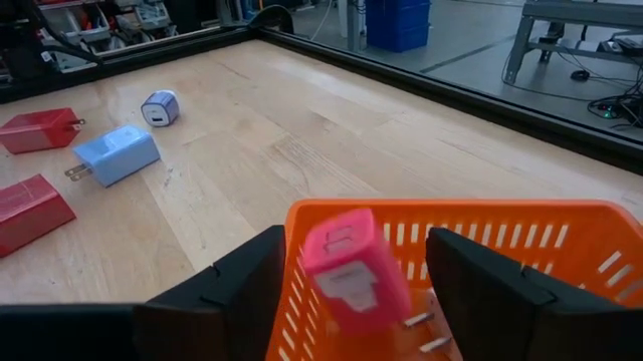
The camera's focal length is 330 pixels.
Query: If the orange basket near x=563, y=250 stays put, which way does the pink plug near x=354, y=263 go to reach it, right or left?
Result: Right
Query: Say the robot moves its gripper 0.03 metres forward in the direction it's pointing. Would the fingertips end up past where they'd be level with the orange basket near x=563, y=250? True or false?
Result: False
